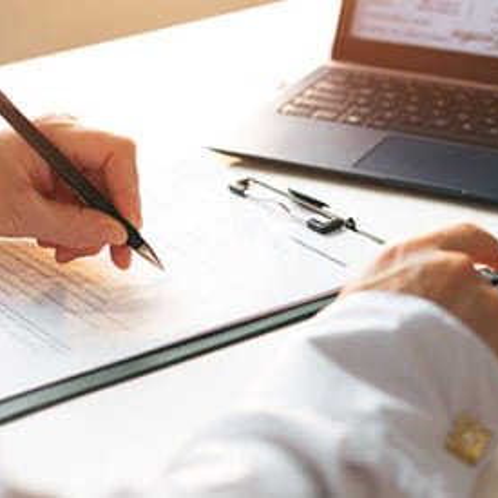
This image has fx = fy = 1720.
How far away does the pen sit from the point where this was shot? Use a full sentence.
Seen from the camera, the pen lies at a depth of 885 millimetres.
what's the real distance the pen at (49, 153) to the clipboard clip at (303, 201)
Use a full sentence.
The straight-line distance between the pen at (49, 153) and the clipboard clip at (303, 201) is 147 millimetres.
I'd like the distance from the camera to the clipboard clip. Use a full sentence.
The camera is separated from the clipboard clip by 938 millimetres.
